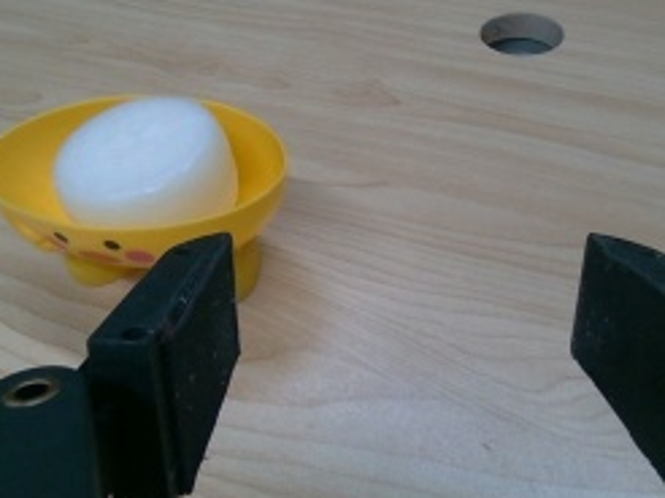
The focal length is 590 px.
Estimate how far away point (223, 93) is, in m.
0.34
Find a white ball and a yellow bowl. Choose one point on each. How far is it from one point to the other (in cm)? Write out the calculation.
White ball: pixel (147, 166), depth ≈ 20.6 cm
Yellow bowl: pixel (109, 253), depth ≈ 21.0 cm
Offset in the image plane ≈ 3.4 cm
Depth offset = 21.0 - 20.6 = 0.4 cm
Straight-line distance = sqrt(offset in the image plane^2 + depth offset^2) = sqrt(3.4^2 + 0.4^2) = 3.4 cm
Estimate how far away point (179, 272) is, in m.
0.09
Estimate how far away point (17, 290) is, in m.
0.26
